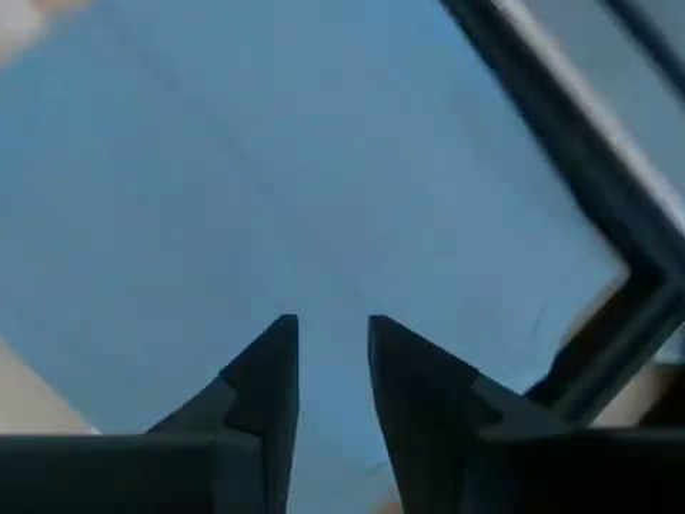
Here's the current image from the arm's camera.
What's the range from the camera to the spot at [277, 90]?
0.193 meters

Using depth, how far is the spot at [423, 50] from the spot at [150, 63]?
0.116 meters

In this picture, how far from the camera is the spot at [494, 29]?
0.213 meters

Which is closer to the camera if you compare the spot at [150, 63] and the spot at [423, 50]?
the spot at [150, 63]

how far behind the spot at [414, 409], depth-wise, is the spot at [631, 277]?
0.155 meters

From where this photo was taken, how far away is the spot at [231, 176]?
0.188 meters

